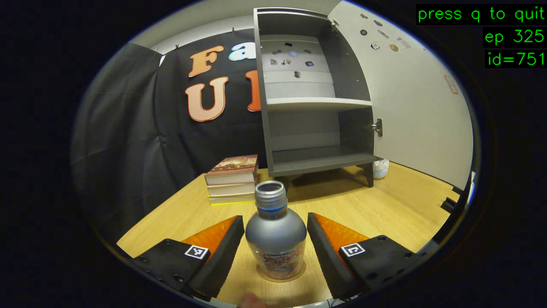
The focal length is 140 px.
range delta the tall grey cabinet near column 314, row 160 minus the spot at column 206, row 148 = -15.9 inches.
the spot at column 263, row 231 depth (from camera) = 4.2 inches.
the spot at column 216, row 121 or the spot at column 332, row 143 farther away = The spot at column 216, row 121.
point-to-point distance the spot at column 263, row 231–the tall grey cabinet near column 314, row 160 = 13.9 inches.
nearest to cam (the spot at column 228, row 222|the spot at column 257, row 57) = The spot at column 228, row 222.
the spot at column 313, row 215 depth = 5.4 inches.
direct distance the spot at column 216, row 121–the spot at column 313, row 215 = 32.9 inches.
